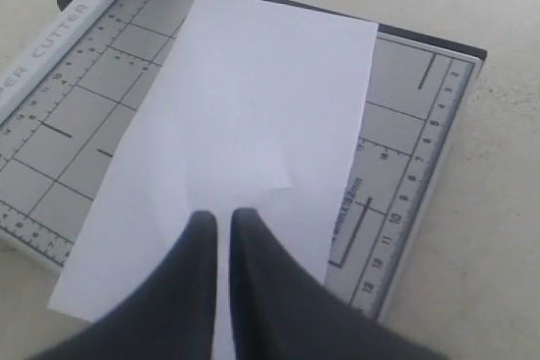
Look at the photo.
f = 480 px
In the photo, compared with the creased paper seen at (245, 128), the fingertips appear lower.
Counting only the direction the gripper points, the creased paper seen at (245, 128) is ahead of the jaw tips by 103mm.
